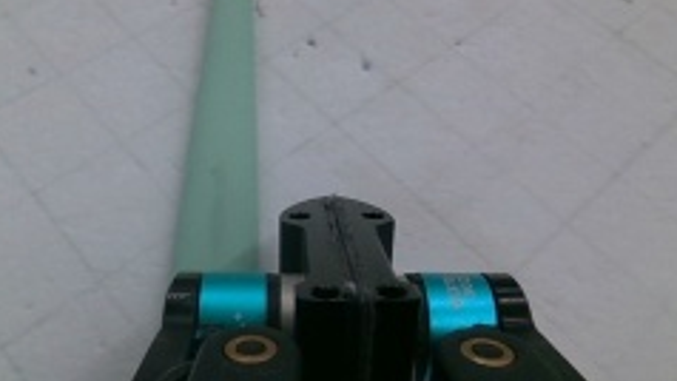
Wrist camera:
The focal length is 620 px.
how far between the green handle at x=226, y=149 and the point at x=385, y=132
Give it in centimetres. Reply in plain English.
roughly 3.6 cm
quick q: the green handle at x=226, y=149 under 7.4 cm from the cam? Return a boolean.
false
From this vantage point, how far off is the point at x=595, y=277, in centimetres? Reply in plain English.
Its depth is about 12.7 cm.
Quick one: depth of the point at x=584, y=228, in centimetres? Reply in plain English.
It's roughly 13.3 cm from the lens.
How much distance separates the camera from the point at x=573, y=180, in centimetres? Reply in plain English.
Roughly 14.0 cm from the viewpoint.
